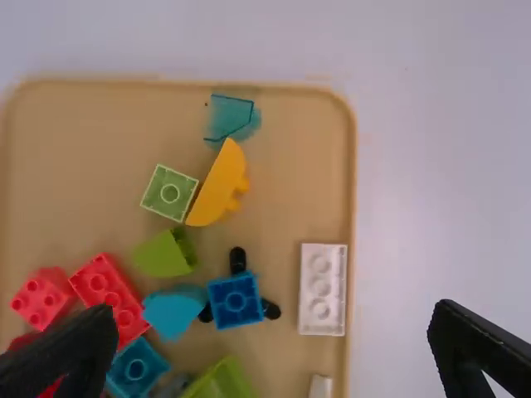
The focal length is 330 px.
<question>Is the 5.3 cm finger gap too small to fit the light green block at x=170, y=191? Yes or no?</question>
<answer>No.</answer>
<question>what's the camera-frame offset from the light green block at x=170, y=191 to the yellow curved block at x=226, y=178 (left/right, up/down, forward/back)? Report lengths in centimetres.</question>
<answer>4.1 cm right, 0.8 cm up, 1.0 cm back.</answer>
